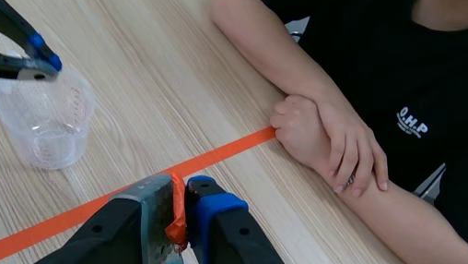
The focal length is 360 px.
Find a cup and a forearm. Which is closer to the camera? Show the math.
Cup: at (46, 117), depth: about 44.2 cm
Forearm: at (246, 21), depth: about 57.4 cm
Comparison: 44.2 < 57.4
Closer to the camera: cup
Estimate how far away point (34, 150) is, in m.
0.37
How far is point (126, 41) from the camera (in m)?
0.55
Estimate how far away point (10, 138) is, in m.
0.42
